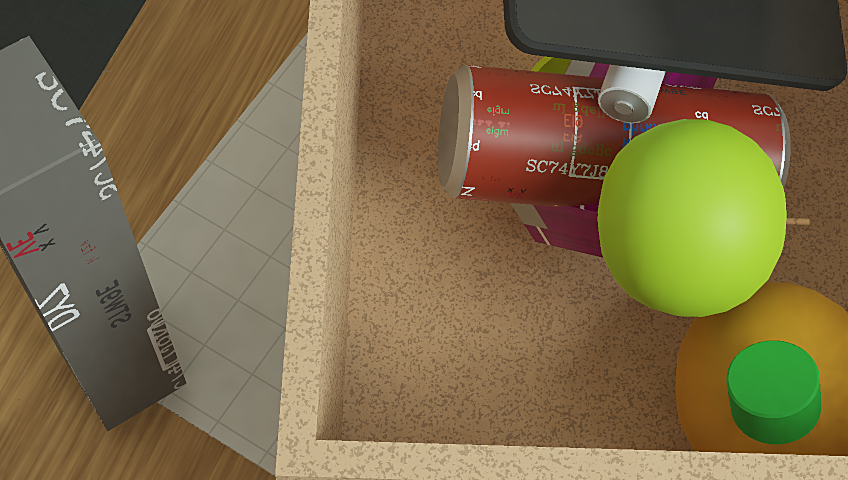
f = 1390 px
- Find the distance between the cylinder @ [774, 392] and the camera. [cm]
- 48.2 cm.
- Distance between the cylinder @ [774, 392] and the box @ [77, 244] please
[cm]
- 24.0 cm.
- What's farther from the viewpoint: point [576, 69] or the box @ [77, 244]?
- Point [576, 69].
